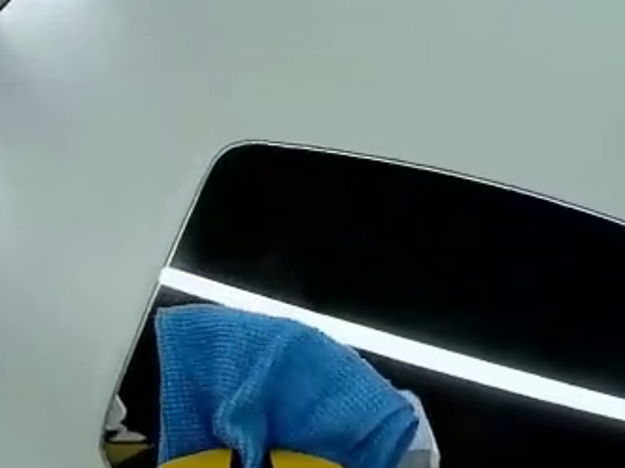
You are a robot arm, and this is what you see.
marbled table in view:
no
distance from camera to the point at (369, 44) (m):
0.210
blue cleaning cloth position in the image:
(274, 393)
